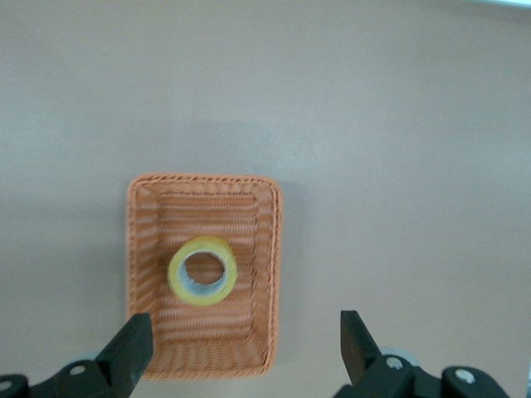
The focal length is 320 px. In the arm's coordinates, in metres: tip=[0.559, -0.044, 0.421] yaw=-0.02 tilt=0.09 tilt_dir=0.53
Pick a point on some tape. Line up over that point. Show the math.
Tape: pixel (196, 293)
Spot straight below the gripper: (242, 217)
Error right in the picture ≈ -0.081 m
Error up in the picture ≈ -0.124 m
Picture right, in the arm's axes = (cos(yaw), sin(yaw)) = (cos(-0.02), sin(-0.02)) = (1.000, -0.020)
Picture up, in the arm's axes = (-sin(yaw), cos(yaw)) = (0.020, 1.000)
Move = error right × picture right + error up × picture up = -0.081 × (1.000, -0.020) + (-0.124) × (0.020, 1.000) = (-0.083, -0.122) m
Target = tip + move = (0.559, -0.044) + (-0.083, -0.122) = (0.476, -0.166) m
Length of the move = √((-0.083)² + (-0.122)²) = 0.148 m
Already lined up (within 0.02 m)? 0.148 ≥ 0.02, so no
